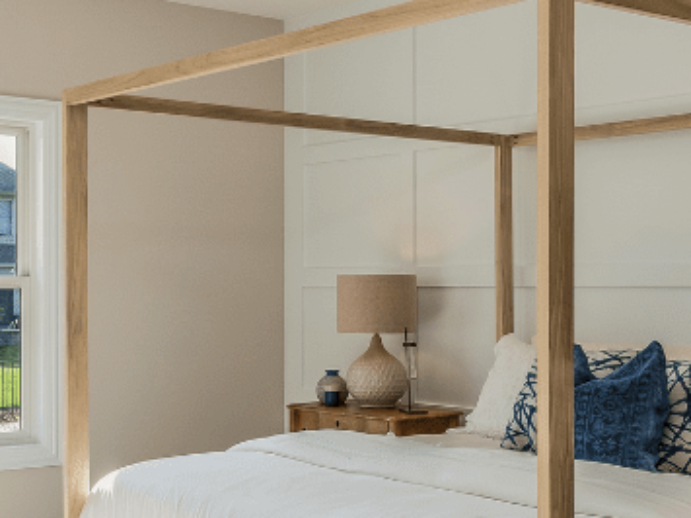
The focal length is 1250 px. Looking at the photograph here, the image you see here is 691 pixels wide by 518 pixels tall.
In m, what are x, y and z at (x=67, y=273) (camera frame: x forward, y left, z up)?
(3.57, 0.81, -0.05)

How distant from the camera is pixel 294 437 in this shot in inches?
150

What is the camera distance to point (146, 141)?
5.33 m

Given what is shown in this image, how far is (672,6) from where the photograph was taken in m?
2.37

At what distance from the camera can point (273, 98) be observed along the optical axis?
5.76 m

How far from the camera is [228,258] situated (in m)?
5.58

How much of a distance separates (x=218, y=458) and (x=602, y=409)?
1077mm

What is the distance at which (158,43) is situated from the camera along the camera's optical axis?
5393 mm

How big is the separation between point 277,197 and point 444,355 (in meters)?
1.19

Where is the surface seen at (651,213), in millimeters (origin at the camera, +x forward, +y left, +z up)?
(4376, -1045, 149)

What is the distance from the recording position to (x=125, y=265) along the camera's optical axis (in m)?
5.24

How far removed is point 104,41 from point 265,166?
0.95 meters

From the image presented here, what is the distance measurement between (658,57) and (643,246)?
2.10 ft

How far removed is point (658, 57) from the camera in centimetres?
435

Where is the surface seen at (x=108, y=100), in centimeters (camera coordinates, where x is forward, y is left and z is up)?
(355, 68, 44)

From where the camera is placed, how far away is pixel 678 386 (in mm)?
3518
